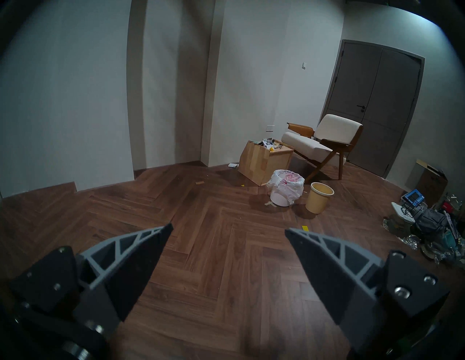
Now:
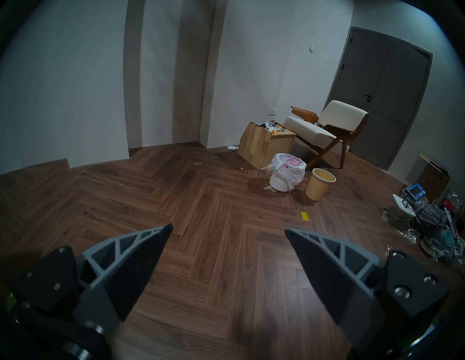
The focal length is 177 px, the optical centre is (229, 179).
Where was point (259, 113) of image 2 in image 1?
[256, 130]
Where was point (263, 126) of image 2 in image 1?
[261, 144]
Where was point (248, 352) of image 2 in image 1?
out of view
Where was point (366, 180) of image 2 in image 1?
[365, 190]
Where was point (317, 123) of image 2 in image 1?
[313, 136]
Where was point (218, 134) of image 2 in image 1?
[218, 153]
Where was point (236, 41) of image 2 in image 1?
[232, 65]
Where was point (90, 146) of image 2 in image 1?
[96, 169]
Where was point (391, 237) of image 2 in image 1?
[392, 245]
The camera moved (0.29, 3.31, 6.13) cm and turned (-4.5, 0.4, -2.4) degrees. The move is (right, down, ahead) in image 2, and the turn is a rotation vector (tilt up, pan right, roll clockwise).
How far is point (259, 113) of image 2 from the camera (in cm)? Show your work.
In image 1: (256, 130)
Lens distortion: small
Without the rotation = (256, 130) rotated by (4.5, -0.4, 2.4) degrees = (258, 116)
Shift in y = 116 - 113 = 3 px, too small to triangulate
Depth by eye ≈ 214.0 cm
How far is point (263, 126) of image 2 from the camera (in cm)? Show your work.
In image 1: (261, 144)
Lens distortion: small
Without the rotation = (261, 144) rotated by (4.5, -0.4, 2.4) degrees = (262, 131)
Shift in y = 131 - 126 = 5 px, too small to triangulate
Depth by eye ≈ 164.5 cm
